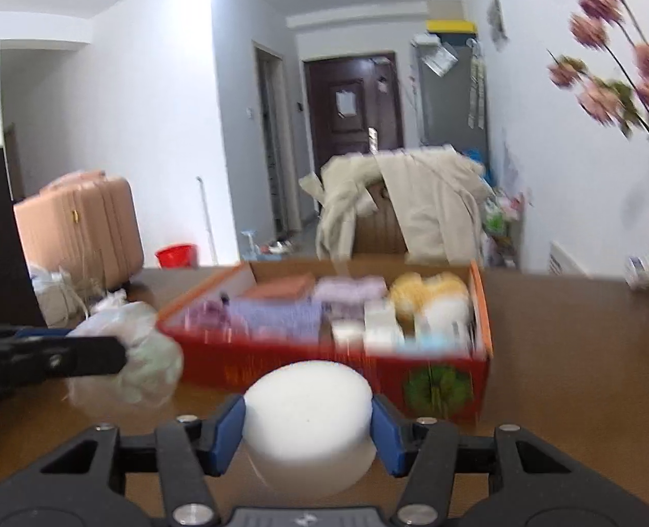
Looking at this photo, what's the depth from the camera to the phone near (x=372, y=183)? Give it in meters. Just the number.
not visible
